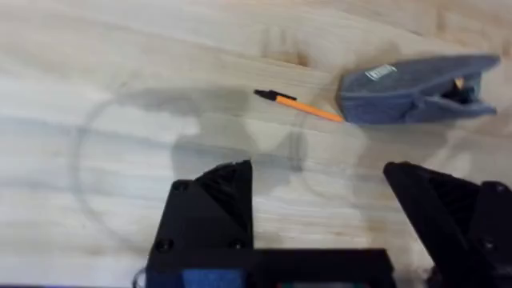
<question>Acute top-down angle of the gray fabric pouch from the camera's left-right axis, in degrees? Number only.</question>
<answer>4</answer>
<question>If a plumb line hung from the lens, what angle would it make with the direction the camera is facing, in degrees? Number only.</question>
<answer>15</answer>
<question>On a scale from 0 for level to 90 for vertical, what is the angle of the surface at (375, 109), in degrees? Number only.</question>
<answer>66</answer>
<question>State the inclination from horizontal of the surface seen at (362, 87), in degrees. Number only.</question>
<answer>66</answer>
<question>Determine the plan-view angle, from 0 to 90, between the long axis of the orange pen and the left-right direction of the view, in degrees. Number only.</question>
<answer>17</answer>
